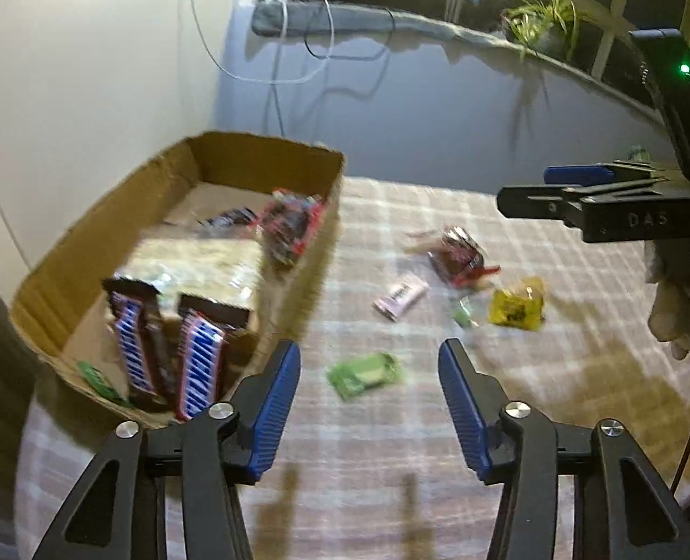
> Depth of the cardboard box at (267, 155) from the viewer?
11.9 in
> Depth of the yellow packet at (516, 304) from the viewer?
9.6 in
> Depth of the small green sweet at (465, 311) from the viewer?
9.4 in
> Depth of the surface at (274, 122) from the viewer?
27.8 in
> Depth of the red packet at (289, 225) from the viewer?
9.2 in
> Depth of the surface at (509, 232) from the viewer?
13.3 in
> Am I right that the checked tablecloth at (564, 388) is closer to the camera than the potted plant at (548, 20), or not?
Yes
